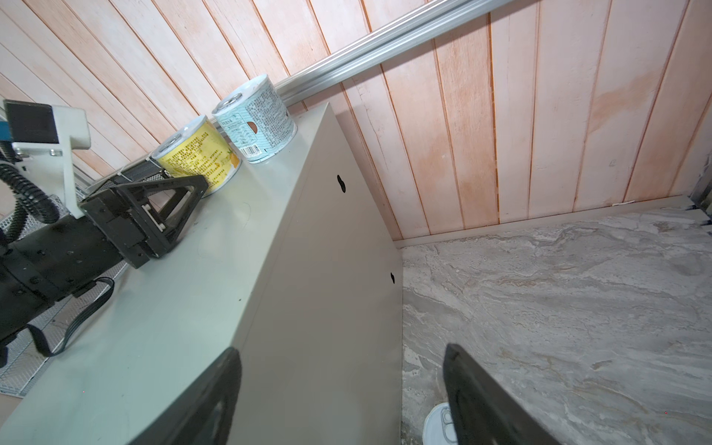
Work out how far pixel x=317, y=32 is from the camera's viewpoint. (Unit: inches) Reply in plain English.
Estimated at 14.1 inches.
Tell me the distance from the viewpoint to pixel x=123, y=320. (Unit: inches) Reply in plain English.
Roughly 8.1 inches.
Given pixel x=140, y=82 and pixel x=510, y=105, return the one closer to the camera. Reply in plain English.
Pixel x=510, y=105 is nearer the lens.
What depth would a depth sensor at the camera report for pixel x=486, y=259 (inches)? Reply in plain English.
Around 18.2 inches.
I want to know how far pixel x=324, y=337 is from the camera. (Unit: inches) Reply in plain English.
Around 8.5 inches.
Please tell me the depth of pixel x=71, y=23 as seen from the camera. (Unit: inches) Reply in plain English.
Close to 16.1 inches.
